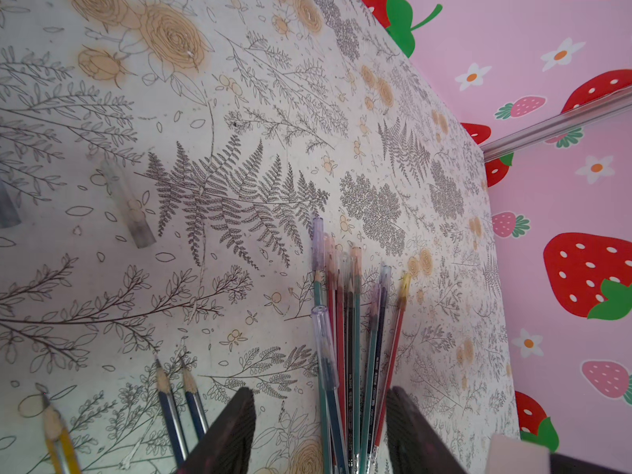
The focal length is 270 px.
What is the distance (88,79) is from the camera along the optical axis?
0.155 meters

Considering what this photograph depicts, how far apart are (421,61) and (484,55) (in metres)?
0.112

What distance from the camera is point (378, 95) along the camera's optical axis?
14.66 inches

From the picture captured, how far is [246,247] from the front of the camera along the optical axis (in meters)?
0.199

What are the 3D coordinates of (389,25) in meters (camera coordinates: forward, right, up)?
(0.445, 0.122, 0.327)

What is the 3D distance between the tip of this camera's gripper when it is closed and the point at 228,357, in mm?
104

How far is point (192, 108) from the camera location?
7.57 inches

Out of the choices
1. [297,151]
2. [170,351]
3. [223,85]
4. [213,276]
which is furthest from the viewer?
[297,151]

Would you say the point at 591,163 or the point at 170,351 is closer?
the point at 170,351

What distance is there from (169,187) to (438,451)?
183 mm

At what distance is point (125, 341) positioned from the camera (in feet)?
0.469

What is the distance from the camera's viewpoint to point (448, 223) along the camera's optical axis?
46.1 centimetres

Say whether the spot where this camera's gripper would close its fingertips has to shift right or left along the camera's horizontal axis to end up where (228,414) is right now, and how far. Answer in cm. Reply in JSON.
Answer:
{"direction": "left", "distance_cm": 2.9}

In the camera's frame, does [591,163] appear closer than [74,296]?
No

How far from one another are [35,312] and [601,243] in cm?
83.4

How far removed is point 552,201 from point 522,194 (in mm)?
63

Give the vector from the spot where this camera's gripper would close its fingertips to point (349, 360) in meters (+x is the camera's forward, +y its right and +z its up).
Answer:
(0.149, 0.029, -0.054)

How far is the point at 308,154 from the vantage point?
0.260 m

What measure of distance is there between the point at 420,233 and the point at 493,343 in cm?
31.6

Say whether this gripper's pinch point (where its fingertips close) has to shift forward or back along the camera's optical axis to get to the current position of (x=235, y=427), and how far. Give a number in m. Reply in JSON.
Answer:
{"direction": "back", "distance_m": 0.021}

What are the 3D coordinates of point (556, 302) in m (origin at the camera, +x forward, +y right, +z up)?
(0.570, 0.537, -0.137)

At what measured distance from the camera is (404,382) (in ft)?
0.971

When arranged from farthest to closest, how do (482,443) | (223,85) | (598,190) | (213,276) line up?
1. (598,190)
2. (482,443)
3. (223,85)
4. (213,276)

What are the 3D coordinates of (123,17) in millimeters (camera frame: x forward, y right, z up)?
(174, -120, 128)

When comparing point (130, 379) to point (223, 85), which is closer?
point (130, 379)

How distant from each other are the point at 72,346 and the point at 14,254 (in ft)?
0.153

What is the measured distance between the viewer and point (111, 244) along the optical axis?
0.485ft
